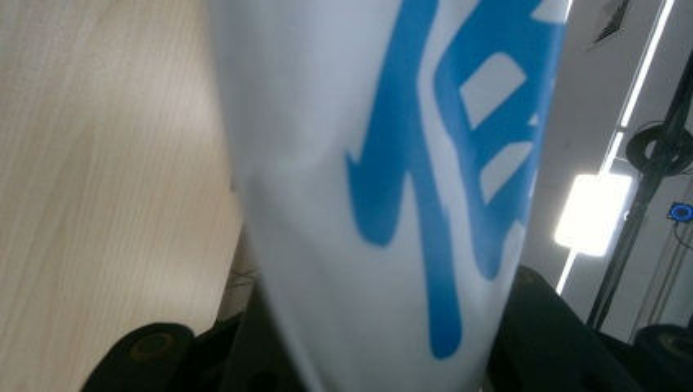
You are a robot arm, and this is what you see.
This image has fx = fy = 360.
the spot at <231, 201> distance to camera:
442 millimetres
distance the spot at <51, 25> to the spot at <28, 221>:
87 millimetres
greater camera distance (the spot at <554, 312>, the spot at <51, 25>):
The spot at <51, 25>
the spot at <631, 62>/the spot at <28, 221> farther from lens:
The spot at <631, 62>
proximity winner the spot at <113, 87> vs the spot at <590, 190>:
The spot at <113, 87>
